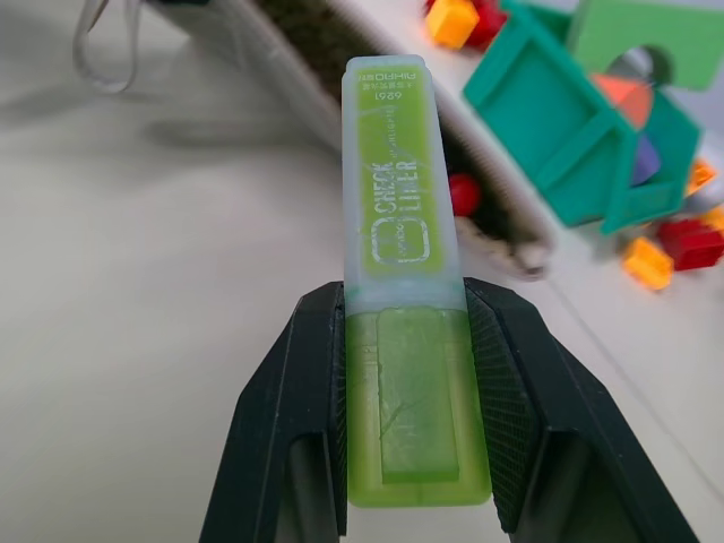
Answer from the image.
Give the pixel coordinates of a light-green highlighter. Answer "N/A" if you can't see it.
Answer: column 398, row 227
whether the spot at column 322, row 293 is farther from the viewer than the spot at column 408, row 114
Return a boolean.
Answer: false
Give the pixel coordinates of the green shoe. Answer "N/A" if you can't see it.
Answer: N/A
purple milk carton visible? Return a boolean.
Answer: false
Which of the spot at column 434, row 49 and the spot at column 396, row 505 is the camera farther from?
Answer: the spot at column 434, row 49
